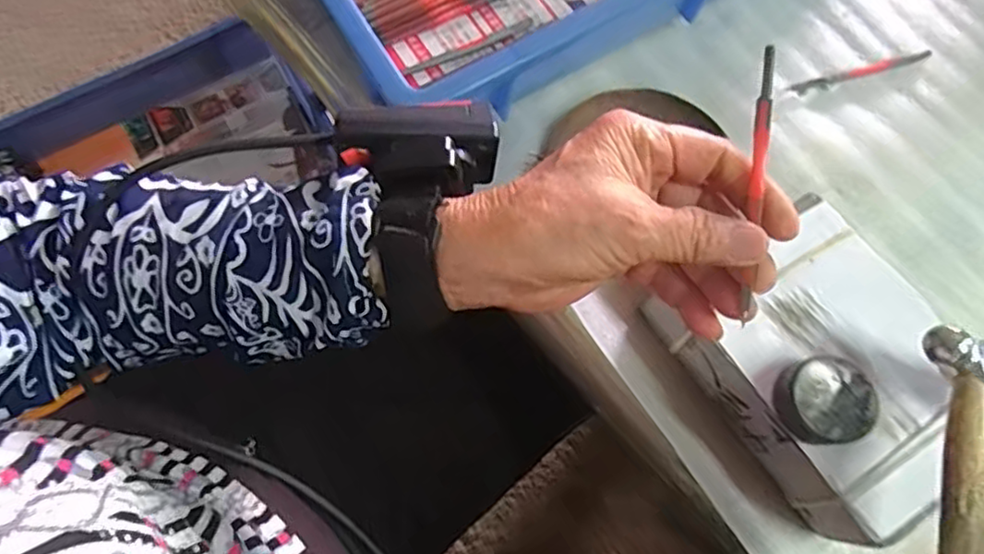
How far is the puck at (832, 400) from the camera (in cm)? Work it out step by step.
Edge pixels: (772, 401), (879, 401)
Physical size ≈ 4.9 cm
Size in the image = 879 - 772 = 107 px
Focal length ≈ 660 px
Depth = focal length * physical size / size in the image = 660 * 4.9 / 107 = 30.2 cm
